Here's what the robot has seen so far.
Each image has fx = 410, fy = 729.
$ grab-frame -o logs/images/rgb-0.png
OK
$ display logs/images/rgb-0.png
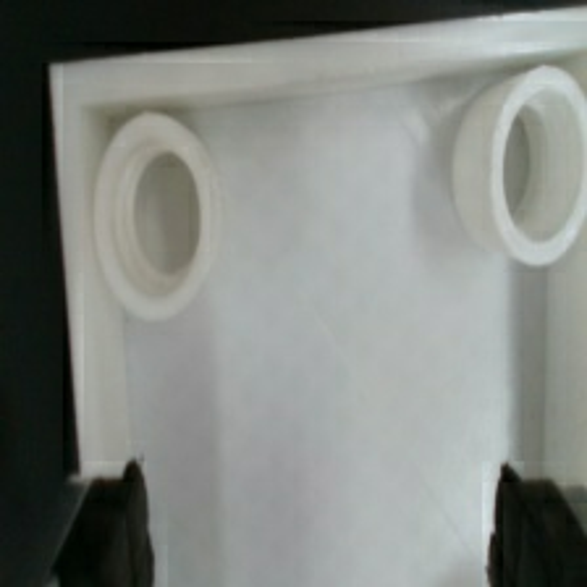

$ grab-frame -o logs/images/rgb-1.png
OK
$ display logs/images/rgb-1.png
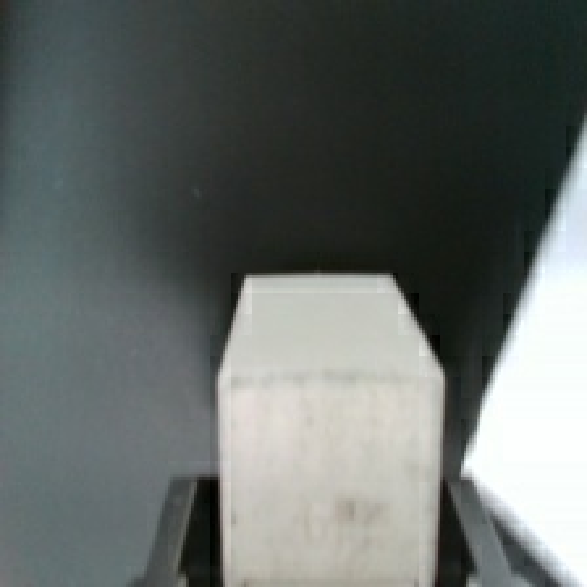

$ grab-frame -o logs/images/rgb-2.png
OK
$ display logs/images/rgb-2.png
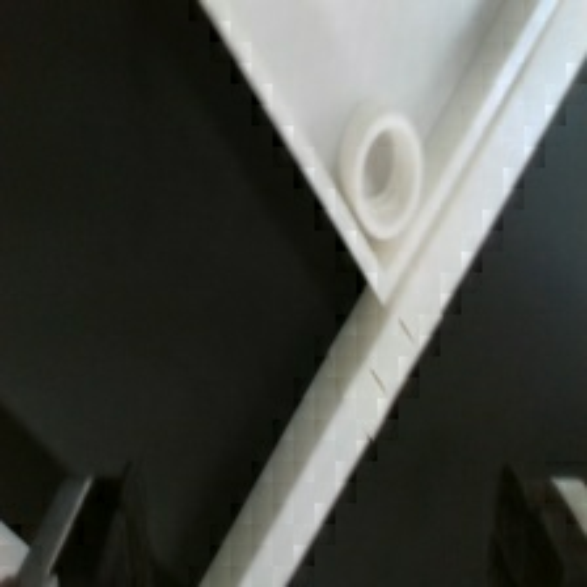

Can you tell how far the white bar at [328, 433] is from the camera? 0.209 m
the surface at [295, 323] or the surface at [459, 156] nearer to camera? the surface at [459, 156]
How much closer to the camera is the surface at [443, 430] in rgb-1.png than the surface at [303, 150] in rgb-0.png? 0.052 m
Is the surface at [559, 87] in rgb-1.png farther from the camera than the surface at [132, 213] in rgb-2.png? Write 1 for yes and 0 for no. 0
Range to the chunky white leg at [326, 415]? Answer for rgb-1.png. 0.056 m
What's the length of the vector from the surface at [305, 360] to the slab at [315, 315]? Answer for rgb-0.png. 0.010 m
